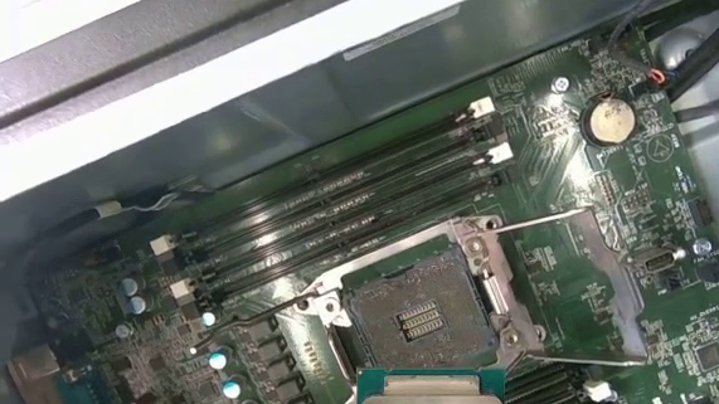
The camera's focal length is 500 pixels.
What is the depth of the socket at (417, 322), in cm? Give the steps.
Real size ~ 5.9 cm
Endpoints: (363, 344), (480, 297)
Apparent size = sqrt((480 - 363)**2 + (344 - 297)**2) = 126 px
Distance = focal length * real size / apparent size = 500 * 5.9 / 126 = 23.4 cm
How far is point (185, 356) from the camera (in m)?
0.237
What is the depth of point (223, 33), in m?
0.077
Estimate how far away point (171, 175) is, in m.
0.190
